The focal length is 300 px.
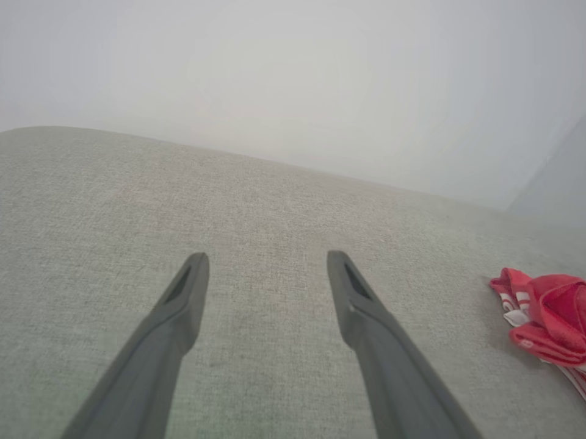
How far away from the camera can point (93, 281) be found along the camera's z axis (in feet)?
0.61

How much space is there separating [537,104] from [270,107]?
540mm

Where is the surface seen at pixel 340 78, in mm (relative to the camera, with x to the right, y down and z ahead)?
(88, -258, 546)

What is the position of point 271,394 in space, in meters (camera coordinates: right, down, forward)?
(-0.011, 0.094, 0.163)

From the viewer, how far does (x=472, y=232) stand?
36.6cm

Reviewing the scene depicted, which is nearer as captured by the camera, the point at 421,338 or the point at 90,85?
the point at 421,338

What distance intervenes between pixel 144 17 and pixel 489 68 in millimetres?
618

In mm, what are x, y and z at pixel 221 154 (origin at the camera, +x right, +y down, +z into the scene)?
(-97, -88, 398)

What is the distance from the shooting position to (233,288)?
20.7cm

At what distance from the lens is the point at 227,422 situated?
14.8cm

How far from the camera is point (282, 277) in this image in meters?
0.23

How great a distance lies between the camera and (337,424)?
161 mm

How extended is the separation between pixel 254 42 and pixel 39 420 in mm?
543

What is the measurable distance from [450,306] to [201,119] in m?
0.51

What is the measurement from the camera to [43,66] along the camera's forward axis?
482mm

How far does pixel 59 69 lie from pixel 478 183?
35.26 inches

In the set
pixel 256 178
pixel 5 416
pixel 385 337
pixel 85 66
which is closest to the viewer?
pixel 385 337

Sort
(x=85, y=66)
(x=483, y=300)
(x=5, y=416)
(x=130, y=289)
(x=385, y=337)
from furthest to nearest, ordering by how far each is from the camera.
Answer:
1. (x=85, y=66)
2. (x=483, y=300)
3. (x=130, y=289)
4. (x=5, y=416)
5. (x=385, y=337)

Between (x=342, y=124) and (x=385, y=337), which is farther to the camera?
(x=342, y=124)

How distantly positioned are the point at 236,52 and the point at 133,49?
17.7cm

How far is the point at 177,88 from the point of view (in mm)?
526

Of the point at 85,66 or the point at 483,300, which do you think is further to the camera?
the point at 85,66

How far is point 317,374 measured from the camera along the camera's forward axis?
0.18m
